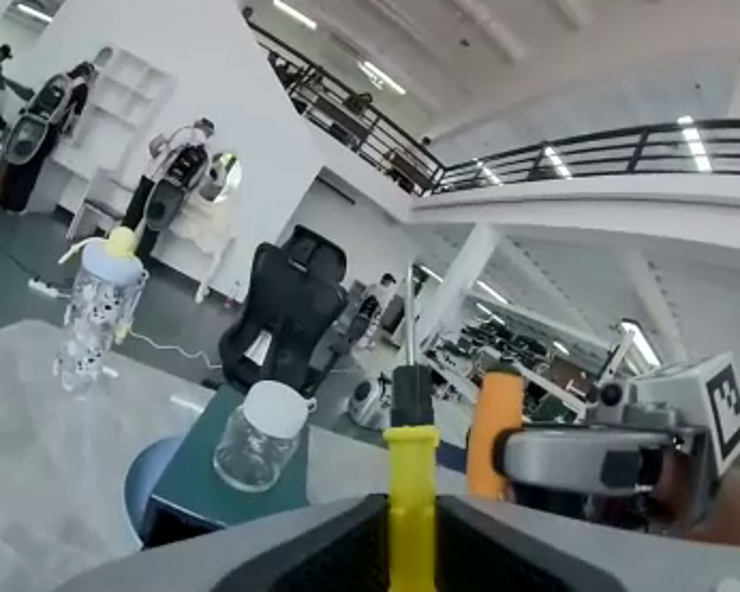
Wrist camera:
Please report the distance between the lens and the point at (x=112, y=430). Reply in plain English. The z-distance from the camera to the point at (x=112, y=430) is 345 mm.
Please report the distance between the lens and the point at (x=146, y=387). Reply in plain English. The z-distance from the camera to the point at (x=146, y=387) is 408 mm.
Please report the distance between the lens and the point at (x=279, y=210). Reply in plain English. The z-distance from the camera to the point at (x=279, y=210) is 3658 mm.
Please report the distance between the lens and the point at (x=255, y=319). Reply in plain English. The z-distance from the camera to the point at (x=255, y=319) is 1502 mm.
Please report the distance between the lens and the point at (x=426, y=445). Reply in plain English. The z-distance from the camera to the point at (x=426, y=445) is 102 mm.
